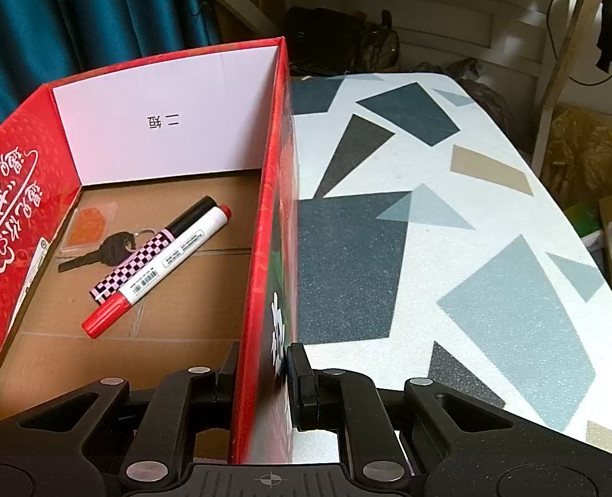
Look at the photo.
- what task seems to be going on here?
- sorting small items with a box
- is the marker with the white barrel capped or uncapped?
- it's capped.
- How much distance separates the camera from the spot at 269,229?
- Somewhere near 5.0 inches.
- How far is pixel 360,168 from me, looking through this camera?
- Its depth is about 14.5 inches.
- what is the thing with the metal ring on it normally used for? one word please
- unlocking
- How far back from the lens is the small orange packet at 87,226?
- Roughly 12.7 inches from the viewpoint.
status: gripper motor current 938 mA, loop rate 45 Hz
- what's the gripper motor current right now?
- the gripper motor current is 938 mA.
- Depth to the patterned table at 420,232, please.
- Somewhere near 12.2 inches.
